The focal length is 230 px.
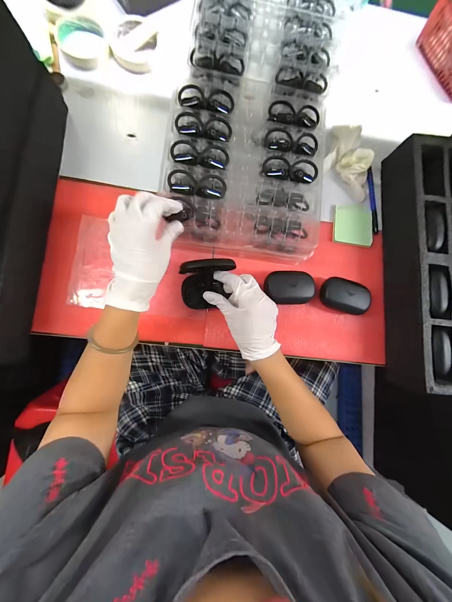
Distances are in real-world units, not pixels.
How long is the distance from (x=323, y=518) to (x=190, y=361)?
0.41m

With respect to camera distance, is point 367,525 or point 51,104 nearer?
point 367,525

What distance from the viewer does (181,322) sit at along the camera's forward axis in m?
0.41

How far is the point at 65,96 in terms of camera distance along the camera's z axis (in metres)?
0.42

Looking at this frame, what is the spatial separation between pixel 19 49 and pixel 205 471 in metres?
0.58

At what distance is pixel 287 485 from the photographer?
0.877ft

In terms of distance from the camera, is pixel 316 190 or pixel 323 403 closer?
pixel 316 190

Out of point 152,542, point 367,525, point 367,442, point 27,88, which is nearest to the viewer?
point 152,542

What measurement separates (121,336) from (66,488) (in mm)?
158

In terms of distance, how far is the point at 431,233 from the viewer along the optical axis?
400 mm

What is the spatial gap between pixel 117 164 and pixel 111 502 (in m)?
0.50

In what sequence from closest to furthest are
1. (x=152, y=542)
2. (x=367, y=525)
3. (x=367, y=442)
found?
(x=152, y=542), (x=367, y=525), (x=367, y=442)

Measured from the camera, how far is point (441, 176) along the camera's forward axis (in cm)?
41.3

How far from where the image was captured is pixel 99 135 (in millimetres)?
421

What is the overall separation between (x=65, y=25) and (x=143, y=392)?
0.72 metres

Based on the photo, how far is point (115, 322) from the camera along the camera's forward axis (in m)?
0.30

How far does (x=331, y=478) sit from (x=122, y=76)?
75.8 cm

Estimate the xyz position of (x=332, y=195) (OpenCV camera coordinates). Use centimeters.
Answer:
(21.2, -21.1, 46.3)

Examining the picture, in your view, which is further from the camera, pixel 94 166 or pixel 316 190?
pixel 94 166

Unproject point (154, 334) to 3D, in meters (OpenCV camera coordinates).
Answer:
(-0.122, 0.056, 0.393)

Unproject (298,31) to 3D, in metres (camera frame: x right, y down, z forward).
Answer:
(0.122, -0.455, 0.393)

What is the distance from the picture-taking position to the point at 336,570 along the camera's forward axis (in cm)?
18.8

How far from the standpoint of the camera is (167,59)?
1.467ft
